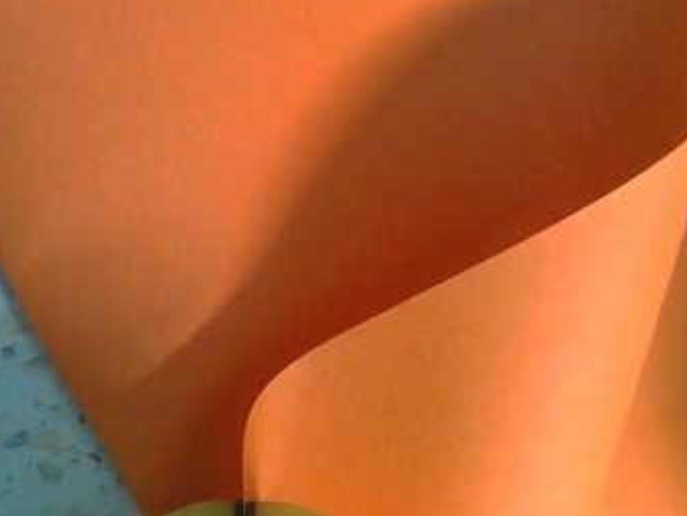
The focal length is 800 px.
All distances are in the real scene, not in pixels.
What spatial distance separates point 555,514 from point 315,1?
0.081 meters

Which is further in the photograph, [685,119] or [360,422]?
[685,119]

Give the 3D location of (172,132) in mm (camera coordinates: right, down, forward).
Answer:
(-20, -15, 92)

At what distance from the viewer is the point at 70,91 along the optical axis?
8.6 centimetres

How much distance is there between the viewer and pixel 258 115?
9.7cm

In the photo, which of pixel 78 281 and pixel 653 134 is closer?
pixel 78 281

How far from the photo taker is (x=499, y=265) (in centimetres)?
10.9

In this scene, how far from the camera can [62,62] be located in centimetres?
8.5

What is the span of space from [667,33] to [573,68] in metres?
0.018

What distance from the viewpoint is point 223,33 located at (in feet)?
0.309

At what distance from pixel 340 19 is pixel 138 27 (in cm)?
2.7

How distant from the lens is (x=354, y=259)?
0.105m

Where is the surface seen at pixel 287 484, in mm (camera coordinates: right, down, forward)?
(-7, 28, 99)

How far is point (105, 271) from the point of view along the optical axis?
0.090 meters

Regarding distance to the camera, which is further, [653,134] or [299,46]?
[653,134]

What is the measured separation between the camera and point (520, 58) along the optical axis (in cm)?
11.4

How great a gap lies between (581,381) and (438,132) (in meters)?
0.041

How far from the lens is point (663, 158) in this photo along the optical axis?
11.8 cm

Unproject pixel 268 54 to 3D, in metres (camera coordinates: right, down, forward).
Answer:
(-0.009, -0.025, 0.097)

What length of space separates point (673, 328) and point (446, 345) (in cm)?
5.0

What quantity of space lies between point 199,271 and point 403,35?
0.041 m
